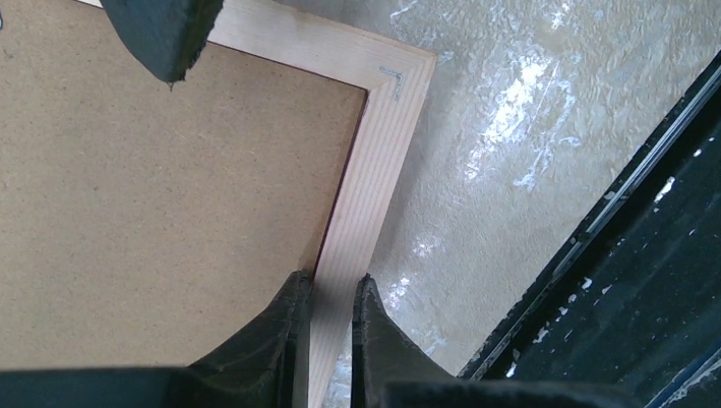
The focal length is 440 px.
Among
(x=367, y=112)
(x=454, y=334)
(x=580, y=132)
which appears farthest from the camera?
(x=454, y=334)

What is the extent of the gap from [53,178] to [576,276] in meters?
0.19

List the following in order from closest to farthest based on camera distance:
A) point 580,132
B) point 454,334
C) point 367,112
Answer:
point 367,112, point 580,132, point 454,334

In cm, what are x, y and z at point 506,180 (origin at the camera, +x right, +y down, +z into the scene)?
(5.1, -0.8, 15.1)

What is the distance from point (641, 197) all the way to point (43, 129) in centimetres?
20.4

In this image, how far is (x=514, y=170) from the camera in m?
0.15

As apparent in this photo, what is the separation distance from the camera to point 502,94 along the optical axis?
142 mm

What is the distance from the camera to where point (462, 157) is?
5.85 inches

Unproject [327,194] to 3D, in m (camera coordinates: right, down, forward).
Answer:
(-0.010, -0.003, 0.141)

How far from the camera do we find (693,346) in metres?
0.17

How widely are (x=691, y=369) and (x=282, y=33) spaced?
7.85 inches

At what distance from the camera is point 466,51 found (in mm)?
139

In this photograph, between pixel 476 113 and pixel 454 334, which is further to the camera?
pixel 454 334

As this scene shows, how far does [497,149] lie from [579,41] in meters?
0.04

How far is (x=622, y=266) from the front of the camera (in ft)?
0.53

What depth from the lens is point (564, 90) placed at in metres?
0.14

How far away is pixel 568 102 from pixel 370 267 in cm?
8.7

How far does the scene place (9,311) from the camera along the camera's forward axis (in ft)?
0.51

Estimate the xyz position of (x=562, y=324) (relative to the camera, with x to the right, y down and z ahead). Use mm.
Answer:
(80, 47, 171)

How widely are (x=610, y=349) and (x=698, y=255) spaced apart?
0.05 m

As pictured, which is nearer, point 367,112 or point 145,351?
point 367,112

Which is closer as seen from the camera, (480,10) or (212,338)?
(480,10)

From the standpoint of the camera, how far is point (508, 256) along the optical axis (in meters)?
0.16
